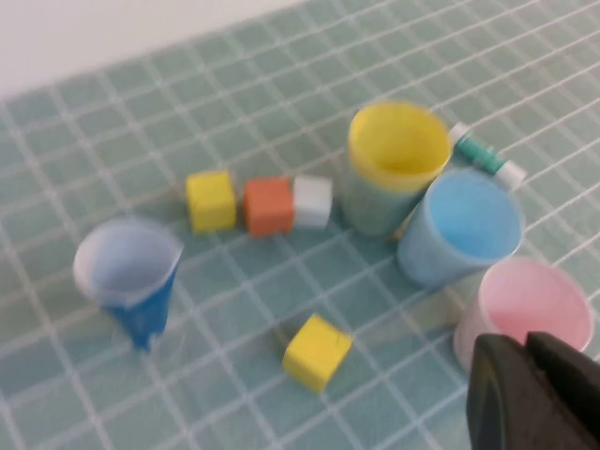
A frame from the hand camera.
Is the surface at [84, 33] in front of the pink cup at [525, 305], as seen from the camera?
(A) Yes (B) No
(B) No
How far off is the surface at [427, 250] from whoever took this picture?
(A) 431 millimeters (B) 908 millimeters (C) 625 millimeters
(A) 431 millimeters
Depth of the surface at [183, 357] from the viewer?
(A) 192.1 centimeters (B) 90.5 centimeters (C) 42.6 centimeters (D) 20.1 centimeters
(C) 42.6 centimeters
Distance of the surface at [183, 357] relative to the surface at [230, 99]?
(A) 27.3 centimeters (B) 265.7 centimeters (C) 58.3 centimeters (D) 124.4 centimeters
(A) 27.3 centimeters
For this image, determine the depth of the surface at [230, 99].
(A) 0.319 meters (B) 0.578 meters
(B) 0.578 meters
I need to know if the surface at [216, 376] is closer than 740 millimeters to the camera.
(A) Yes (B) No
(A) Yes
